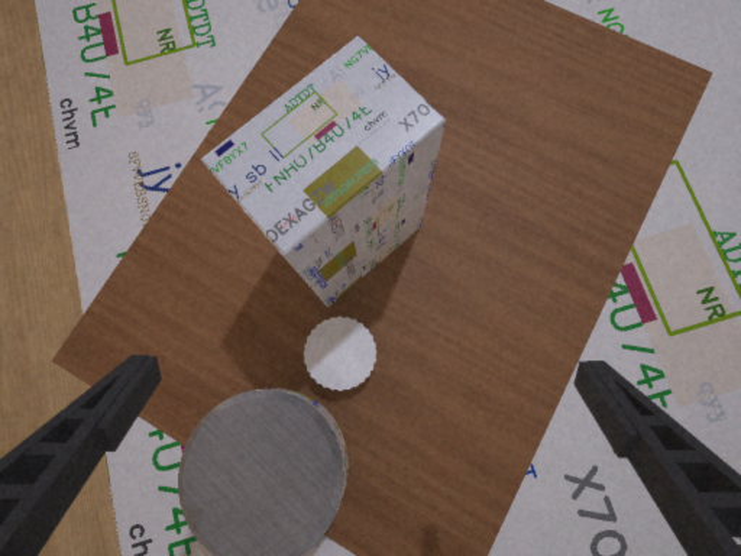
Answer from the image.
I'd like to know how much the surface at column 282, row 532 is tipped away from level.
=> around 0°
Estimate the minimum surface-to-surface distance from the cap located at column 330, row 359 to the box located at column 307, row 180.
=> around 9 mm
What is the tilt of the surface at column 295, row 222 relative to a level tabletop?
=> around 0°
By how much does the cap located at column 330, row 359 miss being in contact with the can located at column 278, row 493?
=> around 10 mm
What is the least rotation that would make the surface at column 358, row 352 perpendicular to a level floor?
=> around 90°
